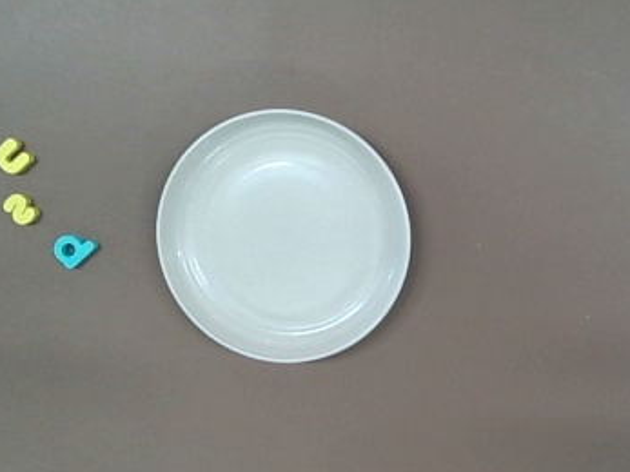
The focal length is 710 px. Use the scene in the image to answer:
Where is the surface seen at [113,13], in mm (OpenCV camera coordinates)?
(-153, -169, 577)

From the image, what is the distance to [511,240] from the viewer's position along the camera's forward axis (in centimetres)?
55.6

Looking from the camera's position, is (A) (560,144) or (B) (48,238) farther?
(B) (48,238)

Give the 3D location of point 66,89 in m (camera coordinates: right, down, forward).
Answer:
(-0.194, -0.113, 0.590)

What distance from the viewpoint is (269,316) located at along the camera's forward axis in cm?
58.7

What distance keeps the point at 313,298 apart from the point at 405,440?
0.148 meters

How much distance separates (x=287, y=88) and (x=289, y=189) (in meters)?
0.078

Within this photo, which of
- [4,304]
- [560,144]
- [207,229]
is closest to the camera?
[560,144]

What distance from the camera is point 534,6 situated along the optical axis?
0.532 m

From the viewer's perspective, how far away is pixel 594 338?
0.557m

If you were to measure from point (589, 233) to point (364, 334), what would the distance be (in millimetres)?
199

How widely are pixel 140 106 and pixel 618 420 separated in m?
0.470

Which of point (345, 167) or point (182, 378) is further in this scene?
point (182, 378)

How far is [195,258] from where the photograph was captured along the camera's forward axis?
585 millimetres

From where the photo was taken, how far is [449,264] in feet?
1.857

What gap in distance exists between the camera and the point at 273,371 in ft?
1.964

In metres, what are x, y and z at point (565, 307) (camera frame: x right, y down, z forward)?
(0.206, 0.058, 0.557)

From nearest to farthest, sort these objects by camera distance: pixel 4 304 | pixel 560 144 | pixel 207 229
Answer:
1. pixel 560 144
2. pixel 207 229
3. pixel 4 304

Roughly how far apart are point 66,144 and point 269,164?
16.6 centimetres

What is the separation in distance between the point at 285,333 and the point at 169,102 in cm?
20.5

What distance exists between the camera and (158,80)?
0.579 m

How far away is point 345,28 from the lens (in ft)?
1.816
